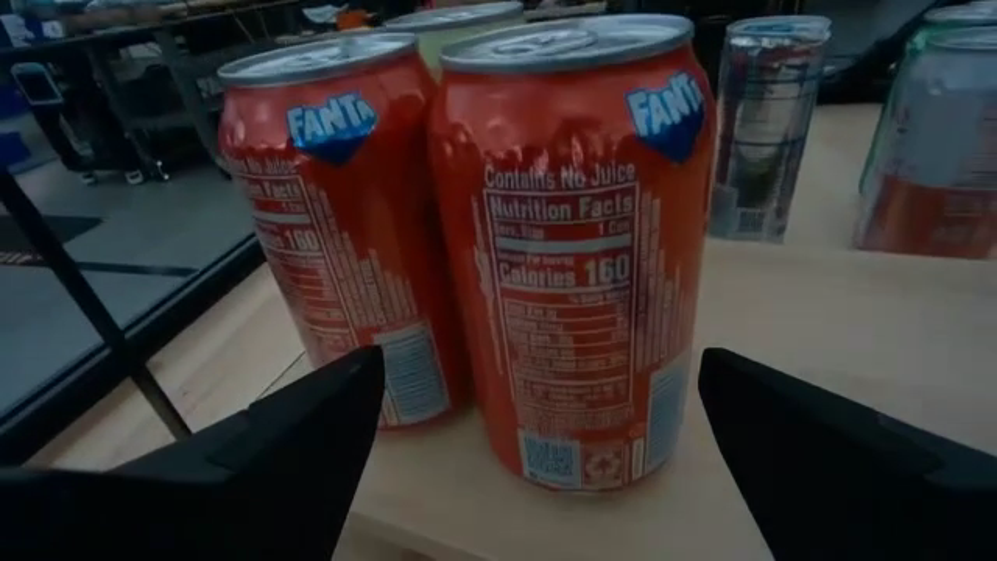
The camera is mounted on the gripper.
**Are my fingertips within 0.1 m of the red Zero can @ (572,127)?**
Yep

